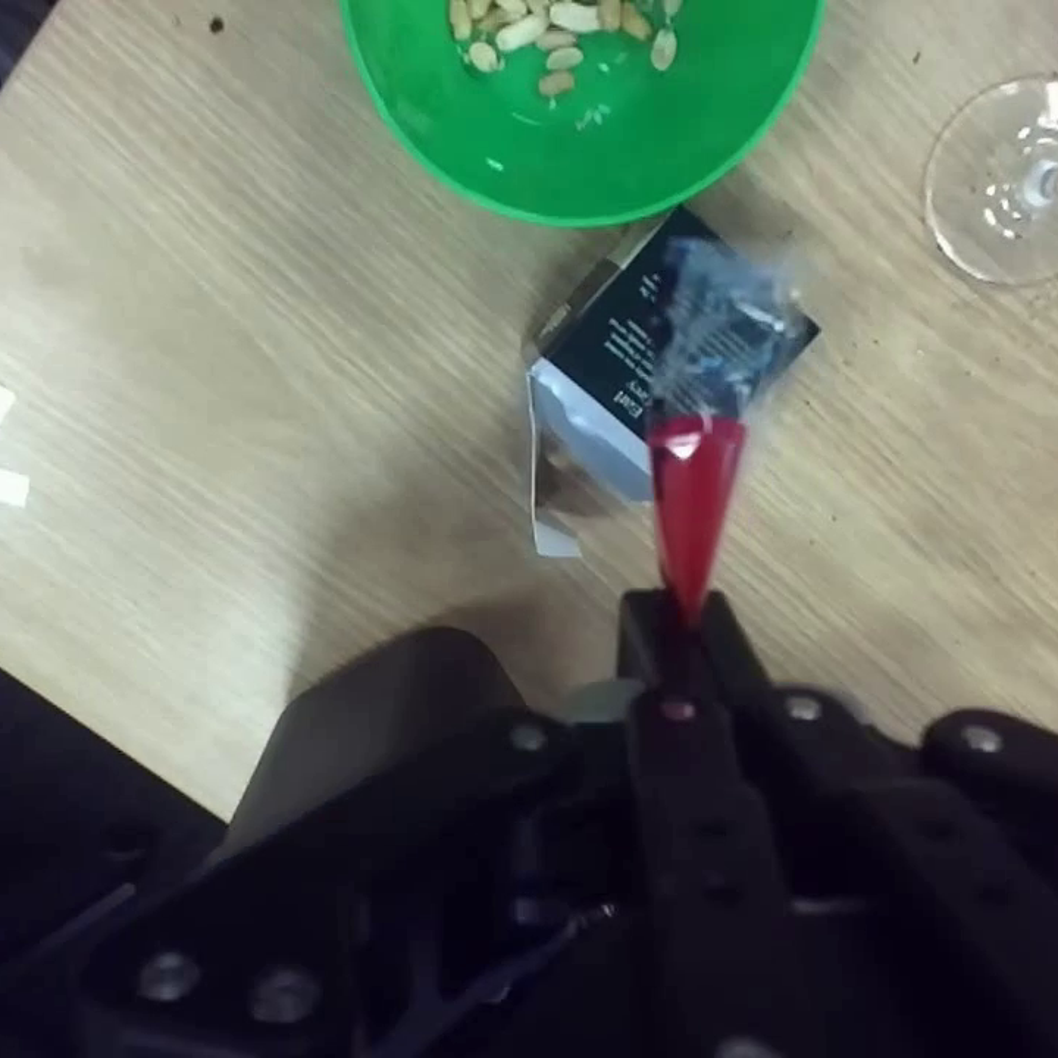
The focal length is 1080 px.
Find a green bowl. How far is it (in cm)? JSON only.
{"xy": [589, 159], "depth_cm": 39.8}
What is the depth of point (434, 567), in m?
0.463
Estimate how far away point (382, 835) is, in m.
0.102
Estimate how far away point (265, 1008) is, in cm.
8.6
